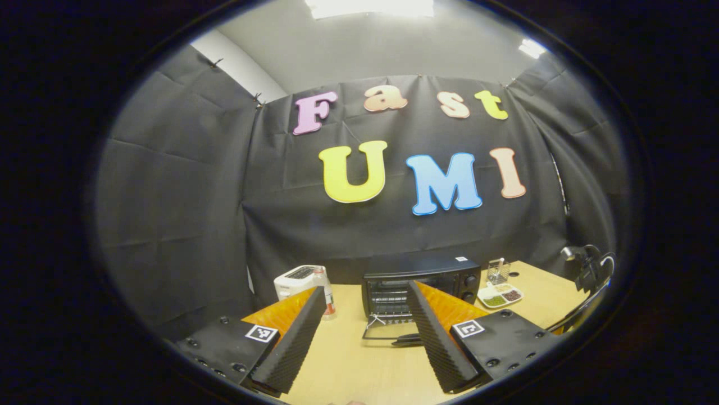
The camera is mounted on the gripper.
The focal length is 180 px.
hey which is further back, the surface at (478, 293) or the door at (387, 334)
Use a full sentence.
Checking the surface at (478, 293) against the door at (387, 334), the farther from the camera turns out to be the surface at (478, 293).
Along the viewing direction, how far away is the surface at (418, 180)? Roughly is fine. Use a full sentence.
Looking through the camera, the surface at (418, 180) is about 85 cm away.
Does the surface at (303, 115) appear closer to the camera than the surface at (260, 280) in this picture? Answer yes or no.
no
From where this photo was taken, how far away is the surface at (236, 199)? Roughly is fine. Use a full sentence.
Along the camera's viewing axis, the surface at (236, 199) is 89 cm out.
